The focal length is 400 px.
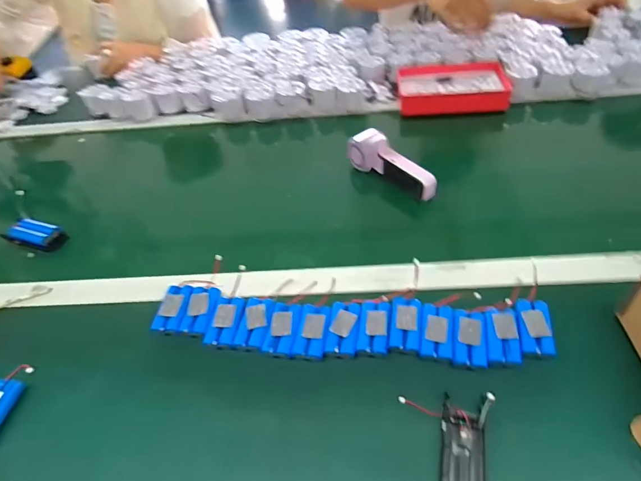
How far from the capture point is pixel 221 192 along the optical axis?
1.499m

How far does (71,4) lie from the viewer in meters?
1.185

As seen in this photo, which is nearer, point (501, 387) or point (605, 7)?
point (501, 387)

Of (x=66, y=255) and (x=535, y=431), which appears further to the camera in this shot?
(x=66, y=255)

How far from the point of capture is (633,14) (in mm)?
878

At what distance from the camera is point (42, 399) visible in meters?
0.489

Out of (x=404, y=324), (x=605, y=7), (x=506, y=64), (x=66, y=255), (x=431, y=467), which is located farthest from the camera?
(x=66, y=255)

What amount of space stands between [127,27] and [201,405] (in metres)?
1.123

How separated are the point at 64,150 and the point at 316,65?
93.2 centimetres

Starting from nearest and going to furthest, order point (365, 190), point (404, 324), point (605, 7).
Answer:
point (404, 324) → point (365, 190) → point (605, 7)

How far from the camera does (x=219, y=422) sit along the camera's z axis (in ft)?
1.501

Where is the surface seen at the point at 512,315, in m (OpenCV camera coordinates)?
(0.226, 0.088, 0.447)

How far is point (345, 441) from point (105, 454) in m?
0.260

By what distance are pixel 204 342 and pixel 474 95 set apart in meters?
0.657

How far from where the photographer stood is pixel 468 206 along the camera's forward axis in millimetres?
1229

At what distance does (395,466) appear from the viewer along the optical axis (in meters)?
0.382

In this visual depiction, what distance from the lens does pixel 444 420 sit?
15.54 inches

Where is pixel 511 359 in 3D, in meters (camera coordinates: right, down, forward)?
(0.210, 0.130, 0.418)

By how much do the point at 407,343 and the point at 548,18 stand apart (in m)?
1.083

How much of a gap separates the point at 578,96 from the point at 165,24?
3.547ft

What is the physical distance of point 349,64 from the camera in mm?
868

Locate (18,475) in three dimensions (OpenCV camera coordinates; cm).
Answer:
(-31.3, 24.4, 44.1)

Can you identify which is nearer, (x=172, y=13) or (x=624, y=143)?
(x=624, y=143)
